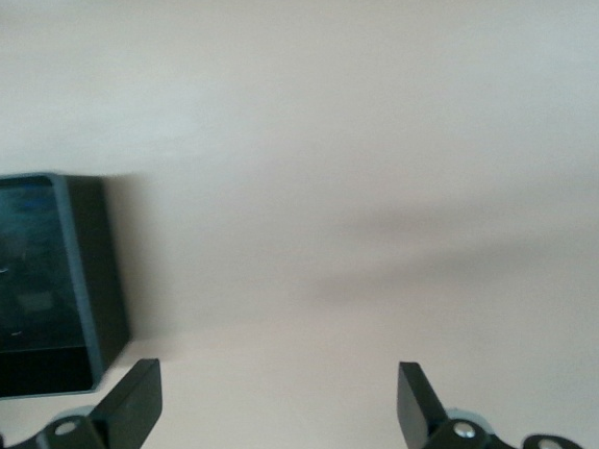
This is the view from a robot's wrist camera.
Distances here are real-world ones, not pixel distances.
### Distance from point <101, 143> to point <501, 412>?
62.5cm

### Estimate how far from the lens point <101, 143> is.
50.0cm

### Camera-to-point <3, 10> range?
48.2cm

### What's the distance to point <501, 412> from the camera position?
53.0cm

### Depth to point <410, 263>, please.
50.5cm

